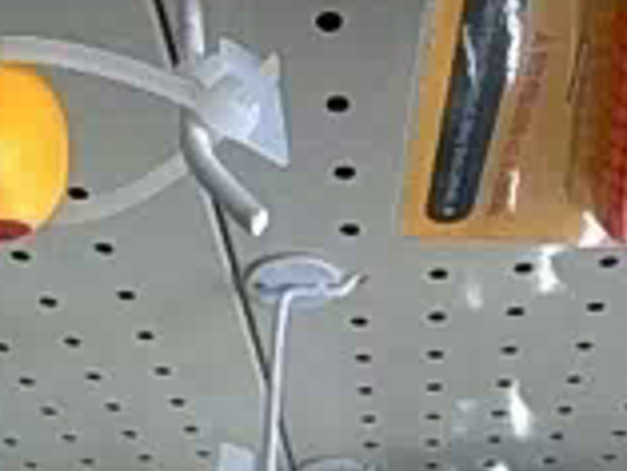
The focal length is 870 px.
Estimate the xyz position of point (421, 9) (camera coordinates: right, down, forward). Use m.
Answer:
(0.027, -0.056, 0.213)

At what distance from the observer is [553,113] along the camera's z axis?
132 mm

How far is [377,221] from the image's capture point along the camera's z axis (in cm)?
28.2

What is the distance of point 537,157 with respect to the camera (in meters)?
0.14

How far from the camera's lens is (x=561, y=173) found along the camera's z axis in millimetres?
143

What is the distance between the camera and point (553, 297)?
32.3 cm

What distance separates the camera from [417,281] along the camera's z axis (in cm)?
31.2

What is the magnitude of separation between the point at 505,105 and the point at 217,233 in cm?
16.9

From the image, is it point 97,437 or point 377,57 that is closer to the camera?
point 377,57

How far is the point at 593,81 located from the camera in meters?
0.12

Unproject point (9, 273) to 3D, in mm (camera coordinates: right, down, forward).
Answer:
(-106, 13, 300)

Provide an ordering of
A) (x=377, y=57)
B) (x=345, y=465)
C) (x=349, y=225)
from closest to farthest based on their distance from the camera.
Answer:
(x=377, y=57)
(x=349, y=225)
(x=345, y=465)

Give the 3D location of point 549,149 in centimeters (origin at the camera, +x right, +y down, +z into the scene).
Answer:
(3.7, -1.4, 13.8)

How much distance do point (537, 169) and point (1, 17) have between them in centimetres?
14.0

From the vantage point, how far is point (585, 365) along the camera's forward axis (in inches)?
14.38

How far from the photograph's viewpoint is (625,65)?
11.6cm

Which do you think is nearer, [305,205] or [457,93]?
[457,93]

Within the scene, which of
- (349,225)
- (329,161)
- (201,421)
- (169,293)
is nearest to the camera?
(329,161)

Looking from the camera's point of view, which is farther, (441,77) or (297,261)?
(297,261)

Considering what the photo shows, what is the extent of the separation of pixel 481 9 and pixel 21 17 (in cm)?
13.7

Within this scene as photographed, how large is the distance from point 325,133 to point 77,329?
141 mm

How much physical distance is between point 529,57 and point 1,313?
25.2 cm
